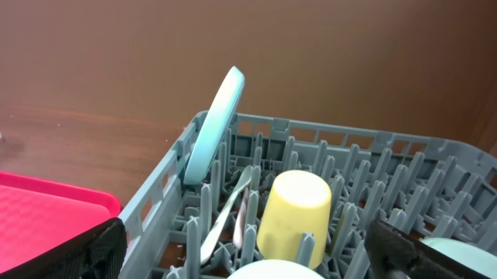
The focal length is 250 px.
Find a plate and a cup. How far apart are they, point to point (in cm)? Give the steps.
Plate: pixel (223, 107), depth ~ 28.3 cm
Cup: pixel (296, 215), depth ~ 22.8 cm
Offset in the image plane ~ 12.7 cm
Depth offset = 28.3 - 22.8 = 5.5 cm
Total distance = sqrt(offset in the image plane**2 + depth offset**2) = sqrt(12.7**2 + 5.5**2) = 13.8 cm
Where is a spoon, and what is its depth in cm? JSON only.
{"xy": [207, 247], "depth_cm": 26.7}
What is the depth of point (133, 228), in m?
0.220
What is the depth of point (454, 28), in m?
0.486
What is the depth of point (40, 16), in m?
0.559
